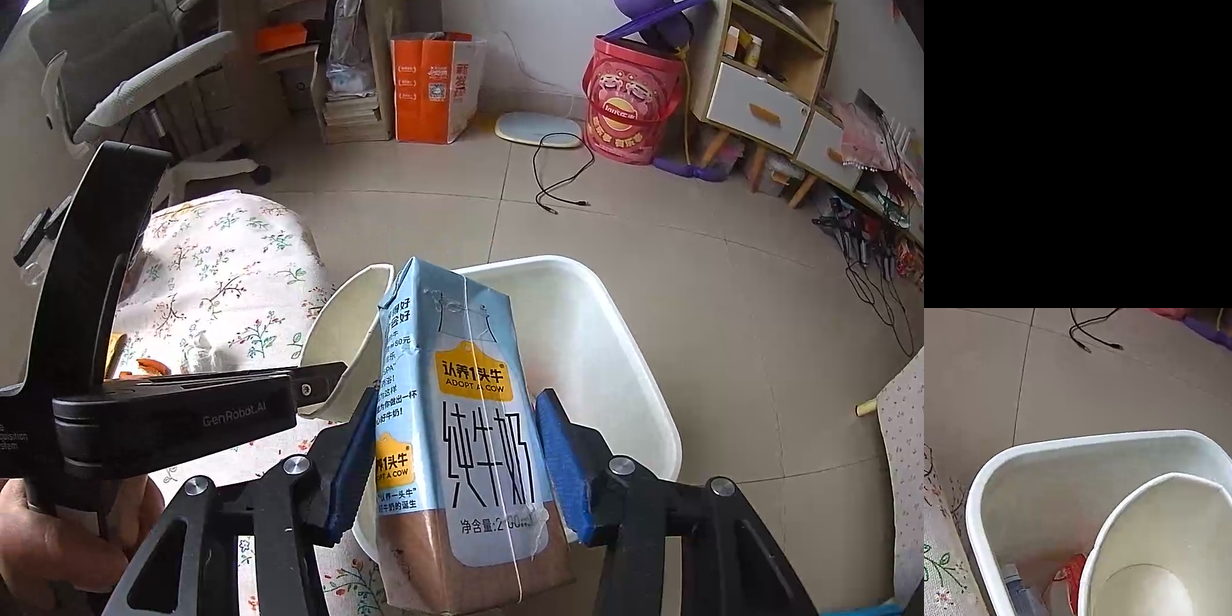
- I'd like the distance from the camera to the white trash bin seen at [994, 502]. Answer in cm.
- Approximately 19.8 centimeters.
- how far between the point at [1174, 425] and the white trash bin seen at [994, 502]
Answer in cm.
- Approximately 59.0 centimeters.
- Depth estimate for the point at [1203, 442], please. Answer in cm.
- Approximately 28.1 centimeters.
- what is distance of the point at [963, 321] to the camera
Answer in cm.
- Approximately 63.9 centimeters.
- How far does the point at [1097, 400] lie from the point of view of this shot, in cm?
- Approximately 66.2 centimeters.
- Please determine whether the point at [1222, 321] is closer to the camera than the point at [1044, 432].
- No.
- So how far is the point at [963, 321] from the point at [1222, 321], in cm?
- Approximately 83.4 centimeters.
